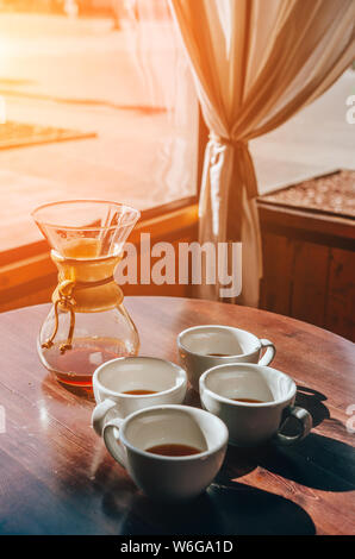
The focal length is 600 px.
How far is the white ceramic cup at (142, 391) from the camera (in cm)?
90.6
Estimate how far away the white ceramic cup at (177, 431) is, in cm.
73.6
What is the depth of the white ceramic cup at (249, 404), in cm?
81.3
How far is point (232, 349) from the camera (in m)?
1.00
